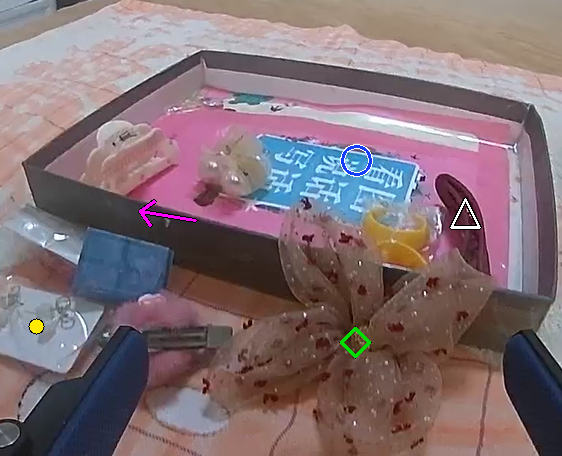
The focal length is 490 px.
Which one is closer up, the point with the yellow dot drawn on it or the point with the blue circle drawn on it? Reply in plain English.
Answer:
The point with the yellow dot drawn on it, it seems.
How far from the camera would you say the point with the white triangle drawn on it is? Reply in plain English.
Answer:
I'd estimate 0.245 metres.
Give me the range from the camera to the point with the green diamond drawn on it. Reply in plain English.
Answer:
0.189 metres.
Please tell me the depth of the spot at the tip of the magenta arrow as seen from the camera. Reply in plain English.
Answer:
0.239 metres from the camera.
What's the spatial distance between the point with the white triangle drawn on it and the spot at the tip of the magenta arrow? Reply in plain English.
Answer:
0.170 metres
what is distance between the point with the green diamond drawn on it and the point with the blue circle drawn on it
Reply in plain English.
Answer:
0.176 metres
